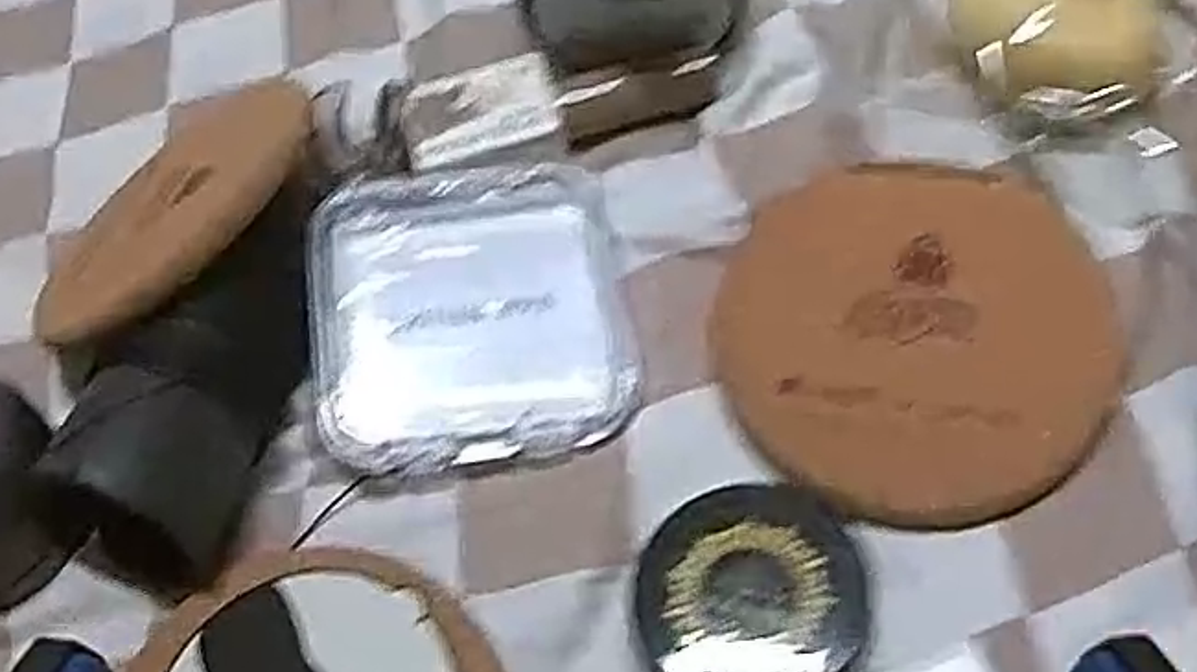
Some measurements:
<question>Measured against the foil tray at pixel column 466, row 315, does the round cork coaster at pixel column 918, row 337 sit left or right in the frame?
A: left
B: right</question>
<answer>B</answer>
<question>Based on the image, is the foil tray at pixel column 466, row 315 less than 200 mm across?
A: Yes
B: No</question>
<answer>A</answer>
